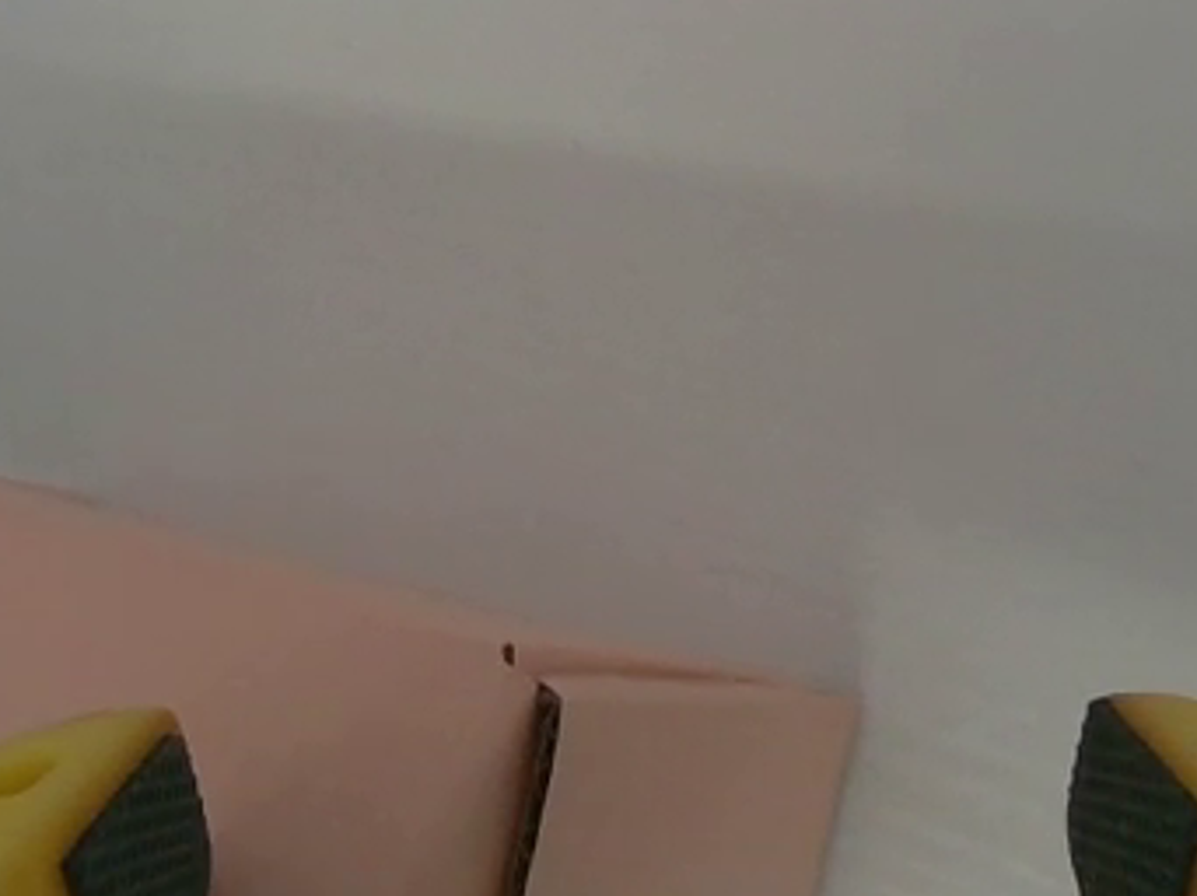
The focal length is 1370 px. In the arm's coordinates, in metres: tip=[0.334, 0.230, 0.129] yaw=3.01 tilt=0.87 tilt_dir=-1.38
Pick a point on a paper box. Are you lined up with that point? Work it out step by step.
Paper box: at (519, 852)
Spot straight below the gripper: (917, 763)
Error right in the image ≈ -0.015 m
Error up in the image ≈ -0.006 m
Image right, in the arm's axes = (cos(yaw), sin(yaw)) = (cos(3.01), sin(3.01)) = (-0.991, 0.131)
Image up, in the arm's axes = (-sin(yaw), cos(yaw)) = (-0.131, -0.991)
Move = error right * image right + error up * image up = -0.015 * (-0.991, 0.131) + (-0.006) * (-0.131, -0.991) = (0.016, 0.004) m
Goal = tip + move = (0.334, 0.230) + (0.016, 0.004) = (0.350, 0.234) m
Distance to move = sqrt(0.016^2 + 0.004^2) = 0.016 m
Lined up (within 0.02 m)? 0.016 < 0.02, so yes
